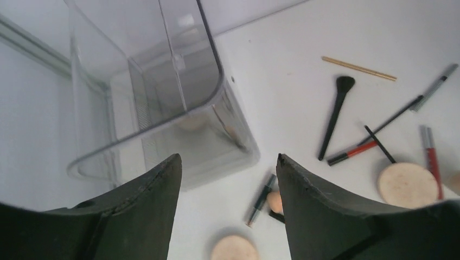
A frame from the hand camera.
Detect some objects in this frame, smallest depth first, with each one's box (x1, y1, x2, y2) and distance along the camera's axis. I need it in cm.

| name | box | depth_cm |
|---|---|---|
| round beige pad | [378, 163, 438, 209] | 40.6 |
| red and silver pencil | [421, 126, 444, 199] | 43.6 |
| gray pen | [410, 64, 458, 112] | 45.5 |
| gray pen | [246, 174, 276, 227] | 45.6 |
| black makeup brush | [318, 76, 355, 160] | 48.9 |

